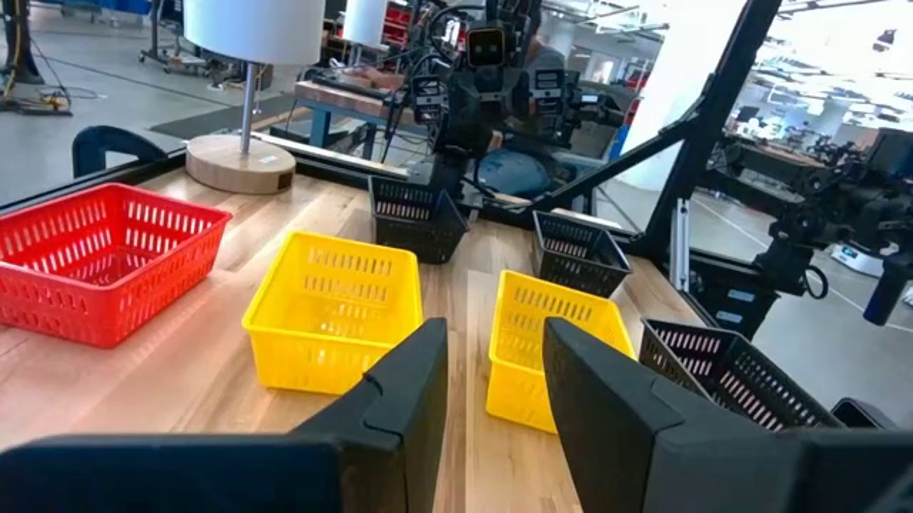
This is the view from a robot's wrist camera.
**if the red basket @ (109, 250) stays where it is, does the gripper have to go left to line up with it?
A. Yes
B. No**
A

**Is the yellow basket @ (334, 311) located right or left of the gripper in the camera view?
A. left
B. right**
A

